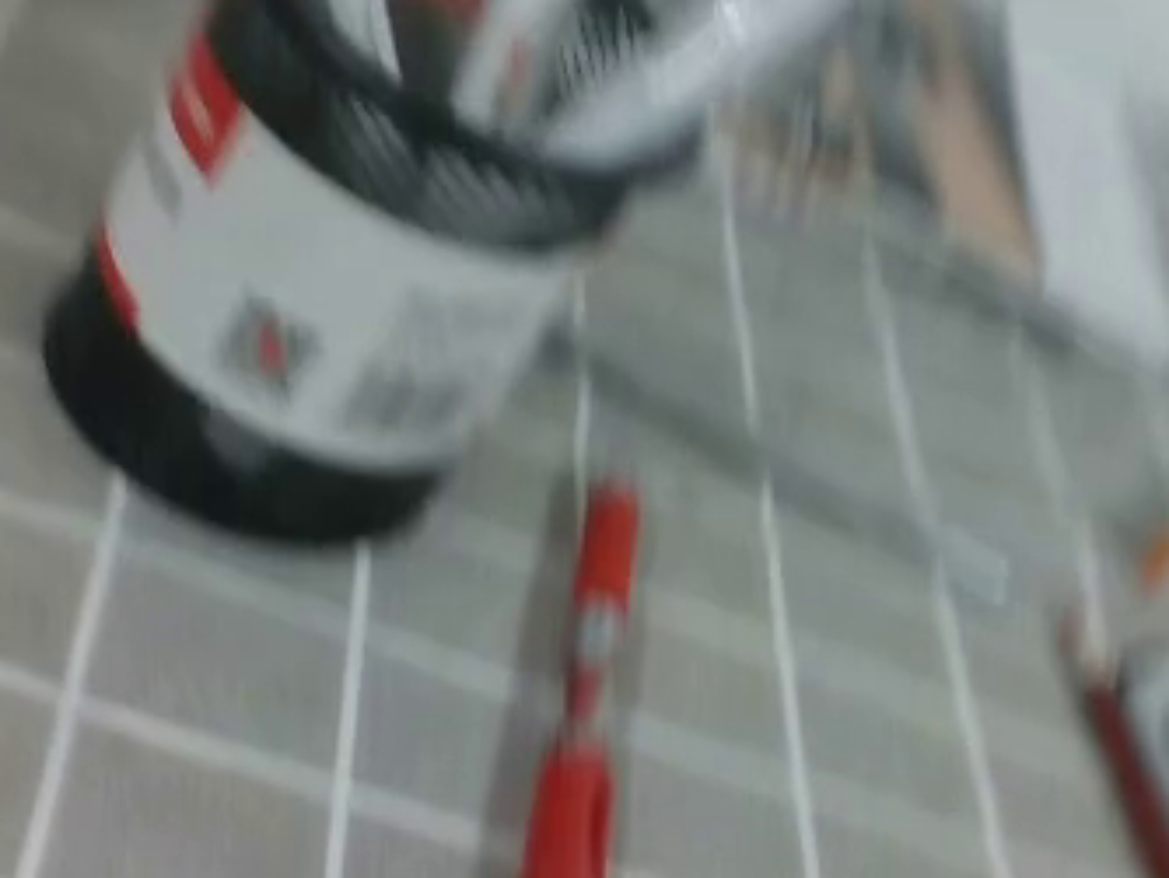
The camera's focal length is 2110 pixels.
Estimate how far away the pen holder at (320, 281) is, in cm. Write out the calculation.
Real size ≈ 10.4 cm
Edges: (127, 470), (479, 9)
Apparent size = √((479 - 127)² + (470 - 9)²) = 580 px
Distance from the camera = focal length × real size / apparent size = 2110 × 10.4 / 580 = 37.8 cm
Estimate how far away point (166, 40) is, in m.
0.495
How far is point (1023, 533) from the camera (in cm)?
52.6
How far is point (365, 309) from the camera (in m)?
0.354
